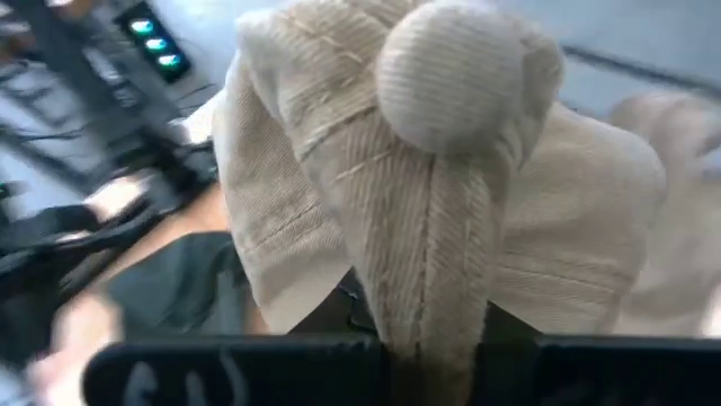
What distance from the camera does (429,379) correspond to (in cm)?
6.5

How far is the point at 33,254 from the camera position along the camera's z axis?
0.291 metres

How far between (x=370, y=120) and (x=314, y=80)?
0.052ft

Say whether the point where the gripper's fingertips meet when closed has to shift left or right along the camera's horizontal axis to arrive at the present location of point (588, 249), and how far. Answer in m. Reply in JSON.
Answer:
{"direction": "right", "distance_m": 0.070}

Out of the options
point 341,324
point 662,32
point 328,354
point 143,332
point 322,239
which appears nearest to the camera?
point 328,354

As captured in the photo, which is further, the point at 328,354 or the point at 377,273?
the point at 377,273

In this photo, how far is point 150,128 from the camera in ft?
1.819

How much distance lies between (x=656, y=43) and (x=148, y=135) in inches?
75.79

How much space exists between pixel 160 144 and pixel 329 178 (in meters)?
0.590

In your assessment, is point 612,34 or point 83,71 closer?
point 83,71

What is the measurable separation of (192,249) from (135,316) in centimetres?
10.9

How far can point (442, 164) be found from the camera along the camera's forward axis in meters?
0.066

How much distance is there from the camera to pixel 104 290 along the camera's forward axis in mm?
477

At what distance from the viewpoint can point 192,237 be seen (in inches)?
21.15

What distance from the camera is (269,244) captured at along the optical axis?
0.439 feet

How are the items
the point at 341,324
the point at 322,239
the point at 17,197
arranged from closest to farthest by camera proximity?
the point at 341,324, the point at 322,239, the point at 17,197

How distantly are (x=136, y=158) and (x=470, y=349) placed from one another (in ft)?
2.042

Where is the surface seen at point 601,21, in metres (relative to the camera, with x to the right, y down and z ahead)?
(1.104, -0.828, 1.654)

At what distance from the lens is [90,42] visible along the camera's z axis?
1.646 feet

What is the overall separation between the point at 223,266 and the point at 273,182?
40.4cm

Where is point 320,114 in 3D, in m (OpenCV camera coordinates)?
(-0.008, -0.018, 0.074)

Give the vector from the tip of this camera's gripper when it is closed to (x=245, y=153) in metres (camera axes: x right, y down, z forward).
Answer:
(-0.051, -0.036, 0.020)

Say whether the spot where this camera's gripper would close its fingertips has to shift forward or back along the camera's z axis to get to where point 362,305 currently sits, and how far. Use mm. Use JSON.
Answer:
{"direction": "back", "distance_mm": 40}

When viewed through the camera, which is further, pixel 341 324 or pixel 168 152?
pixel 168 152

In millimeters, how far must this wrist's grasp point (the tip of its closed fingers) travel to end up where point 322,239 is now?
30

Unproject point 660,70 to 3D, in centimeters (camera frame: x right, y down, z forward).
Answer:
(120.6, -53.0, 144.8)

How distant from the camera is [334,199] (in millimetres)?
73
